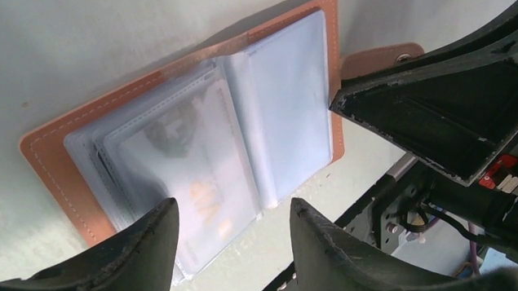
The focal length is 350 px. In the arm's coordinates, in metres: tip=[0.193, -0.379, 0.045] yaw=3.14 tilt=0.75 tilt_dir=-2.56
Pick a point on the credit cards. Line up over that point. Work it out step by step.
Credit cards: pixel (203, 182)
Spot straight below the gripper: (205, 184)
Gap right in the picture ≈ -0.001 m
Gap up in the picture ≈ 0.001 m
Picture right, in the arm's axes = (cos(yaw), sin(yaw)) = (cos(3.14), sin(3.14)) = (-1.000, 0.002)
Picture up, in the arm's axes = (-sin(yaw), cos(yaw)) = (-0.002, -1.000)
Move = gap right · picture right + gap up · picture up = -0.001 · (-1.000, 0.002) + 0.001 · (-0.002, -1.000) = (0.001, -0.001) m
Target = tip + move = (0.193, -0.379) + (0.001, -0.001) = (0.194, -0.380) m
Distance to move = √(0.001² + (-0.001)²) = 0.001 m
Already lined up (within 0.02 m)? 0.001 < 0.02, so yes
